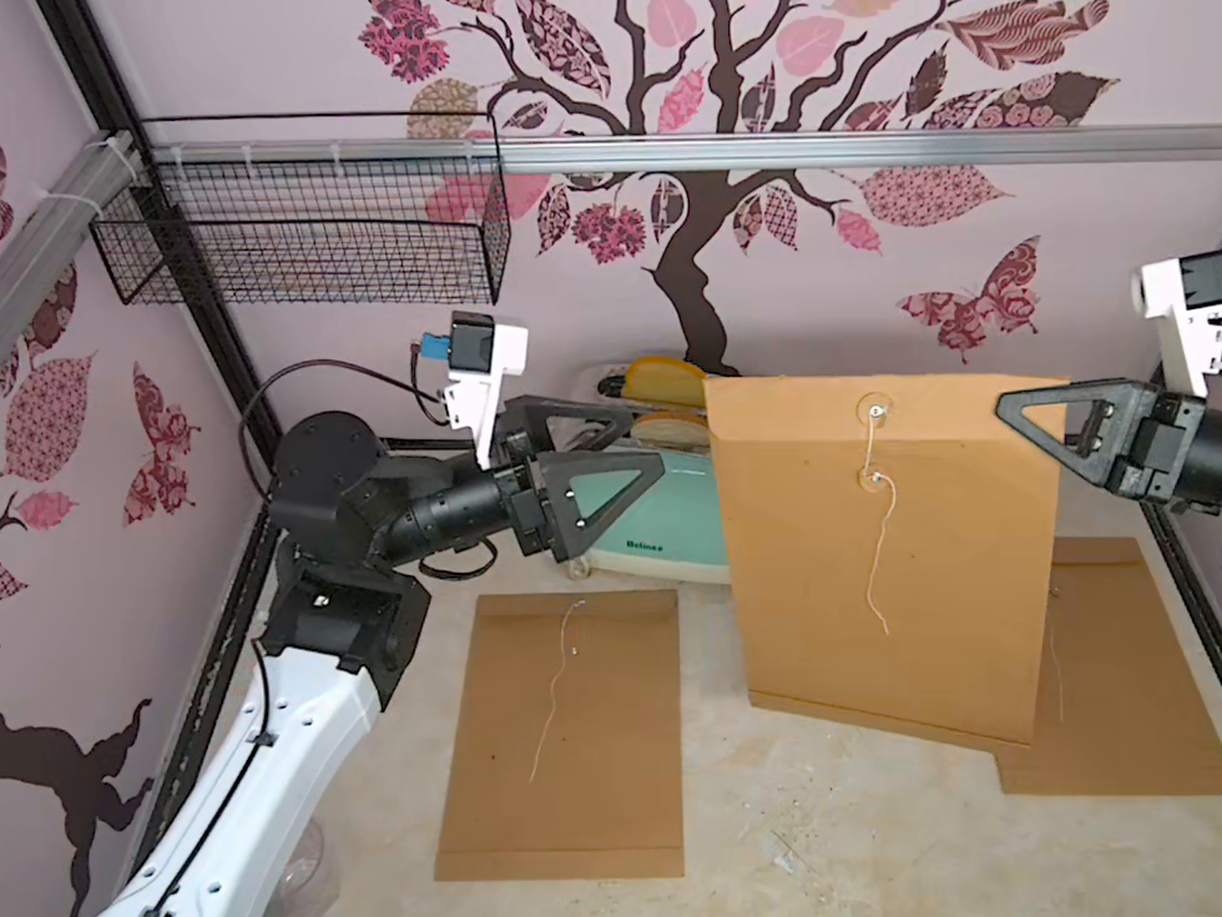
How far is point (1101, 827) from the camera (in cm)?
90.0
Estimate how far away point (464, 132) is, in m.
0.943
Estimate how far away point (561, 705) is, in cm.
98.9
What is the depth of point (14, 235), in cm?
77.4
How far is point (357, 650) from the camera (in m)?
0.522
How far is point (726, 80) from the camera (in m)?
0.907
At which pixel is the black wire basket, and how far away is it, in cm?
(409, 205), 95.1 cm
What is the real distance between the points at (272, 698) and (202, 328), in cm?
74.1
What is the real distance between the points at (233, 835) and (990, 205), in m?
0.955
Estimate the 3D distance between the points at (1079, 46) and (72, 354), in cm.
101.3
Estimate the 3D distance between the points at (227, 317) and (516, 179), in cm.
40.9
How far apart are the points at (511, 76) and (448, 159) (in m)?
0.103
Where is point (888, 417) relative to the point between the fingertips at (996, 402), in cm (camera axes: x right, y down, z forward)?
-6.3, 0.7, 2.3
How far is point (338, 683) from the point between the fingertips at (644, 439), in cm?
24.6
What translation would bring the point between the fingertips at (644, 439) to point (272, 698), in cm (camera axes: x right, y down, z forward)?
-20.2, 15.3, -11.0
